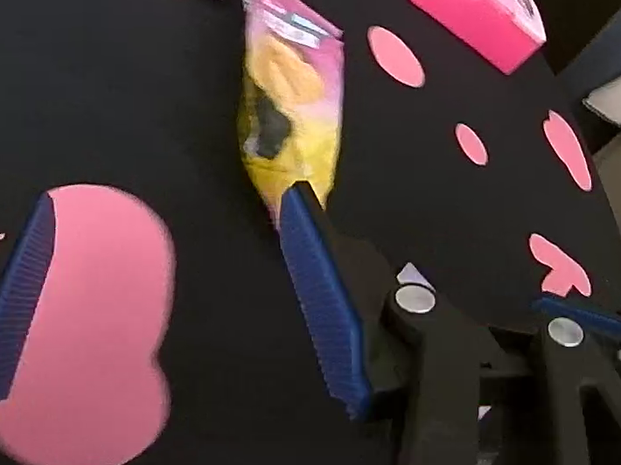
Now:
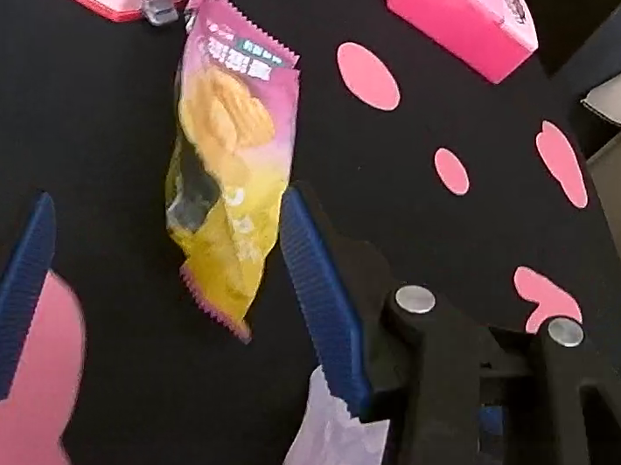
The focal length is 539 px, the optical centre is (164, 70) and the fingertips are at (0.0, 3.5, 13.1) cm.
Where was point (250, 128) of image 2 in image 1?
[304, 88]
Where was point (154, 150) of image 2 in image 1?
[224, 101]
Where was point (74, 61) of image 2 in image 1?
[148, 24]
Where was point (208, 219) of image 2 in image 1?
[282, 150]
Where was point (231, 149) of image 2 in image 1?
[289, 105]
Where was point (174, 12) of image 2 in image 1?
out of view
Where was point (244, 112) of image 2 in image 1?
[297, 74]
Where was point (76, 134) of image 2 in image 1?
[155, 84]
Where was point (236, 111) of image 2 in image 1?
[291, 73]
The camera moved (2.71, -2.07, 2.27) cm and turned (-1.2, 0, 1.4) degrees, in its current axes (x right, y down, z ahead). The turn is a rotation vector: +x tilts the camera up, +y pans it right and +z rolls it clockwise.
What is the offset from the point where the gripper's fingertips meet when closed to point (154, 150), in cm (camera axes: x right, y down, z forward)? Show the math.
Same point in image 1: (224, 101)
Lens distortion: small
Corrected for the turn = (224, 101) rotated by (1.2, 0, -1.4) degrees = (225, 88)
Disparity in x = 225 - 154 = 71 px
Pixels from centre = 225 - 164 = 61 px
Depth = (focal length * move right - pixels from centre * move ahead) / disparity = (539 * 2.71 - 61 * 2.27) / 71 = (1460.69 - 138.47) / 71 = 1322.22 / 71 = 18.6 cm
Right of the camera = (x - centre x) * depth / focal length = (154 - 164) * 18.6 / 539 = -0.3 cm
Down from the camera = (y - centre y) * depth / focal length = (150 - 70) * 18.6 / 539 = 2.8 cm
From the fingertips = (right, down, depth) - fingertips = (-0.3, 2.8, 18.6) - (0.0, 3.5, 13.1) = (-0.3, -0.7, 5.5) cm
Between the fingers? no
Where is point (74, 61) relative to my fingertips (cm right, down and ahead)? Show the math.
Same point in image 1: (148, 24)
Lens distortion: small
Corrected for the turn = (148, 24) rotated by (1.2, 0, -1.4) degrees = (147, 13)
Disparity in x = 147 - 74 = 73 px
Pixels from centre = 147 - 164 = -17 px
Depth = (focal length * move right - pixels from centre * move ahead) / disparity = (539 * 2.71 - (-17) * 2.27) / 73 = (1460.69 - (-38.59)) / 73 = 1499.28 / 73 = 20.5 cm
Right of the camera = (x - centre x) * depth / focal length = (74 - 164) * 20.5 / 539 = -3.4 cm
Down from the camera = (y - centre y) * depth / focal length = (61 - 70) * 20.5 / 539 = -0.3 cm
From the fingertips = (right, down, depth) - fingertips = (-3.4, -0.3, 20.5) - (0.0, 3.5, 13.1) = (-3.4, -3.8, 7.4) cm
Between the fingers? no
